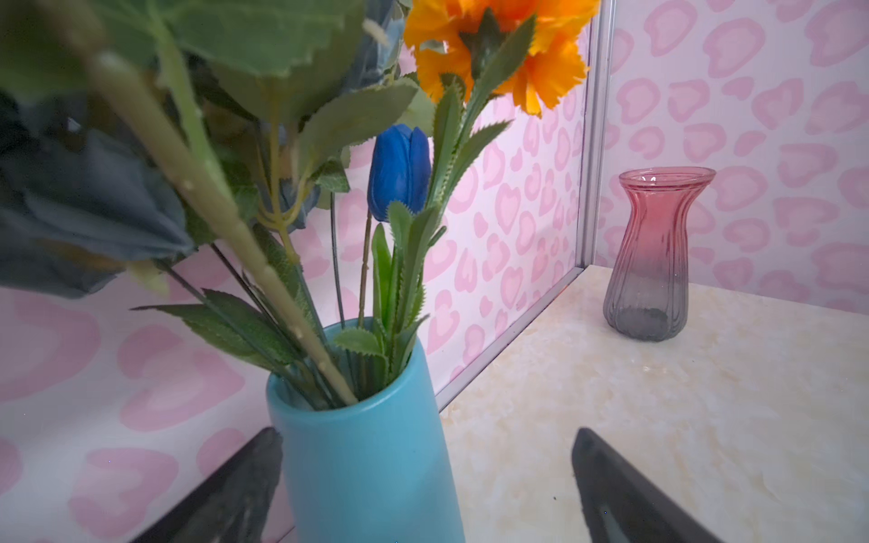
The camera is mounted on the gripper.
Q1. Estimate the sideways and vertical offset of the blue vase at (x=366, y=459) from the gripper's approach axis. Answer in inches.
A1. left 0.8, then down 1.0

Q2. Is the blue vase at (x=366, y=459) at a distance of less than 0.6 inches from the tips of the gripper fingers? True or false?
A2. false

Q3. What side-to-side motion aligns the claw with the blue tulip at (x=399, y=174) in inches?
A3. left 0.3

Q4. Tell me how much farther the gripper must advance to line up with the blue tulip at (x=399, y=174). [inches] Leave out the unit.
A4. 2.9

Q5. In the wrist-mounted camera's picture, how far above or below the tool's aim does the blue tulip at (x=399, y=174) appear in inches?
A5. up 2.5

